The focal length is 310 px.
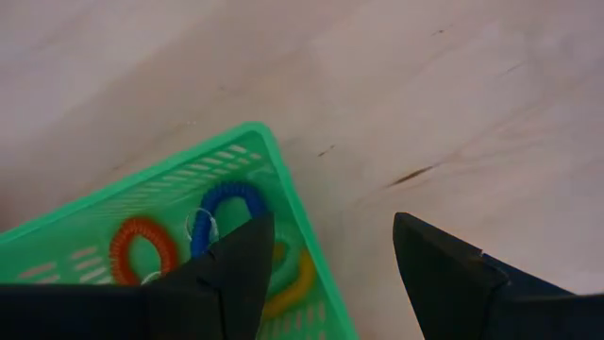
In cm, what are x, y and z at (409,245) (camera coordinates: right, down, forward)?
(3.1, 2.2, 9.2)

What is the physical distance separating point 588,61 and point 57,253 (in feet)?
1.02

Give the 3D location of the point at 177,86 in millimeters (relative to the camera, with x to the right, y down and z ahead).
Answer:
(-78, -53, 188)

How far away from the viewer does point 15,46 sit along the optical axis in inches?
7.73

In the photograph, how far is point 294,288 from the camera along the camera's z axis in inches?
7.30

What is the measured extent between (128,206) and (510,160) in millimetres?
220

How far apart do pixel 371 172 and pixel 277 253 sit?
0.244 ft

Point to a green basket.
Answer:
(282, 189)

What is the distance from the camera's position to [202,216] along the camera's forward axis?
0.574ft

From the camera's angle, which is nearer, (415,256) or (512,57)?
(415,256)

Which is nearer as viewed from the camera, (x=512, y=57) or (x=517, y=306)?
(x=517, y=306)

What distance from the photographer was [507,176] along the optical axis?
172 mm

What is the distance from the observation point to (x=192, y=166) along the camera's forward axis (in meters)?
0.16

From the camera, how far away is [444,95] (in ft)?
0.57

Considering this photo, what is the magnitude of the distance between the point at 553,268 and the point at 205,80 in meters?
0.23

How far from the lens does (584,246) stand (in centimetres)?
17.0

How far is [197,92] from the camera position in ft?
0.61

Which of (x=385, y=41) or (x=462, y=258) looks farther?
(x=385, y=41)
